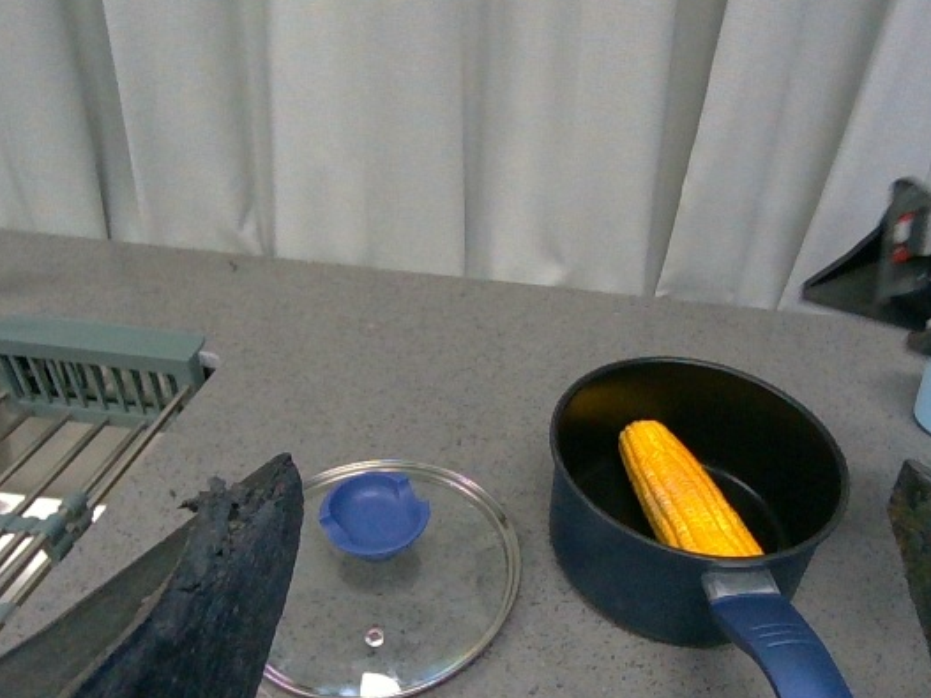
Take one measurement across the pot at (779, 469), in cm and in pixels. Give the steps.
Physical size ~ 13.2 cm
Edges: (573, 584), (811, 554)
Size in pixels = sqrt((811 - 573)**2 + (584 - 554)**2) = 240 px
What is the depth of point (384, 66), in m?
0.623
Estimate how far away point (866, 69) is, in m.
0.579
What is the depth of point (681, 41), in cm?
59.4
